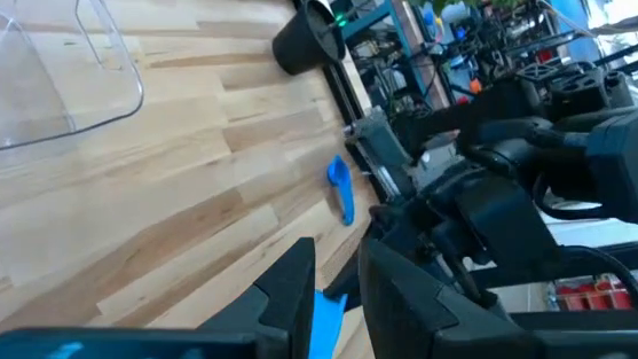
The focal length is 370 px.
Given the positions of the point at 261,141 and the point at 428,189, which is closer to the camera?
the point at 428,189

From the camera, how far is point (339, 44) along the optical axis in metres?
0.724

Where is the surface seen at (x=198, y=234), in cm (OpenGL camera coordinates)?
(-14.6, -6.6, -44.2)

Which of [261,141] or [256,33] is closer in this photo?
[261,141]

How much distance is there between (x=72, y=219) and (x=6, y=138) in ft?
0.289

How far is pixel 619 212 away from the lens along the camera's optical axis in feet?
0.680

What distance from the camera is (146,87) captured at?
17.56 inches

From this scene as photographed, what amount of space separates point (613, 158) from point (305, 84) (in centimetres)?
61.3

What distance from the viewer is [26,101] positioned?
1.101 feet

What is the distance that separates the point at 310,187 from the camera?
0.662 meters

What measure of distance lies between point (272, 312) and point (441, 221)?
0.217 metres

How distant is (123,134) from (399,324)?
0.412 m

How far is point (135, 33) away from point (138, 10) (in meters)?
0.038

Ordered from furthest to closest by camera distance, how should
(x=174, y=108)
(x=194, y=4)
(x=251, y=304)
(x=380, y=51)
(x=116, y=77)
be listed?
1. (x=380, y=51)
2. (x=194, y=4)
3. (x=174, y=108)
4. (x=116, y=77)
5. (x=251, y=304)

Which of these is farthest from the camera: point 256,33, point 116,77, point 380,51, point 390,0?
point 380,51

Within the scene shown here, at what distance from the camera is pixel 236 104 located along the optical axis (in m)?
0.570

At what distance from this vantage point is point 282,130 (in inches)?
25.37

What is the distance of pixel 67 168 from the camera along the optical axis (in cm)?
34.6

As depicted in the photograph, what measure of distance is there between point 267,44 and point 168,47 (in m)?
0.233

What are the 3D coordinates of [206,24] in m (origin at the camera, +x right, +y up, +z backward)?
(-0.173, 0.238, -0.571)

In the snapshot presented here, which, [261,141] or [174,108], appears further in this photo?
[261,141]

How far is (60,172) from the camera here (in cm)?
34.0

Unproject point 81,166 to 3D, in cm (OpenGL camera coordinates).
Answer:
(-23.4, 1.3, -35.7)
